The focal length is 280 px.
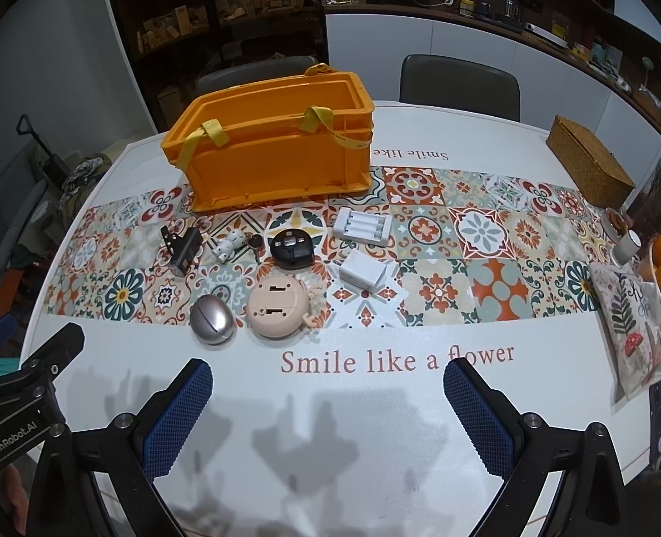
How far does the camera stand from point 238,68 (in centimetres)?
61.8

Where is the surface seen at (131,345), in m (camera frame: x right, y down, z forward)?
(-0.276, 0.103, 0.307)

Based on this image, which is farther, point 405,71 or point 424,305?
point 405,71

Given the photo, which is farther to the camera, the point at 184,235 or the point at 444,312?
the point at 184,235

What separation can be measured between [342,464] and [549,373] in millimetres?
272

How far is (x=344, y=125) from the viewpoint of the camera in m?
0.318

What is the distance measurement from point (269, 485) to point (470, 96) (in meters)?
0.916

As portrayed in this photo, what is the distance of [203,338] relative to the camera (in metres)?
0.291

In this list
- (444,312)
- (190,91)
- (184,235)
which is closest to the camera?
(444,312)

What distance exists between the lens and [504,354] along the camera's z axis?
0.276 metres

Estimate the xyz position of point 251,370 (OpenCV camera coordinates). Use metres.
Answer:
(-0.088, 0.113, 0.288)

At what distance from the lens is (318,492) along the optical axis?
0.698ft

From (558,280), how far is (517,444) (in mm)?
398

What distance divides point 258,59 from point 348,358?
4.290 feet

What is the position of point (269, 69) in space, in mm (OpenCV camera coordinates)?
(-168, -557, 626)

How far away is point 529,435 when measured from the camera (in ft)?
0.184

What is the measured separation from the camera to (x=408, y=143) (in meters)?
0.510

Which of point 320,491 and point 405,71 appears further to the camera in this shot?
point 405,71

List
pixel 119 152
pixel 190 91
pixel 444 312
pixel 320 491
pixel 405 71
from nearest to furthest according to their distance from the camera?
1. pixel 320 491
2. pixel 444 312
3. pixel 405 71
4. pixel 190 91
5. pixel 119 152

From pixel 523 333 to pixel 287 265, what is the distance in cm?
31.5

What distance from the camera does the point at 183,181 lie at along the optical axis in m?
0.494

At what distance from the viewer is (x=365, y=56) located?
82.0 centimetres

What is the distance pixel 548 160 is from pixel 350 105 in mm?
512
